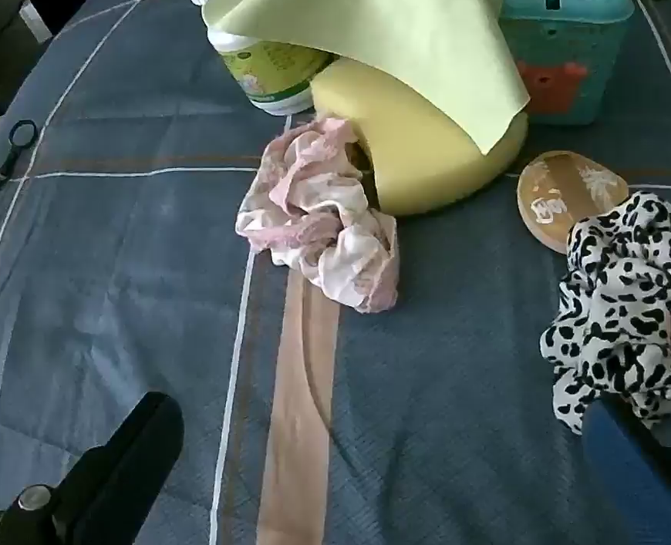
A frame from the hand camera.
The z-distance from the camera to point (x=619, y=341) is 13.0 cm.
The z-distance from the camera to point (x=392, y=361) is 18.6 cm.
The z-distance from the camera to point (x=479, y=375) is 17.5 cm.
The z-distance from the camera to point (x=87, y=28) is 38.6 cm.
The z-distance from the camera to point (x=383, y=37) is 18.5 cm.
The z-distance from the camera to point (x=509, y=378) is 17.2 cm.
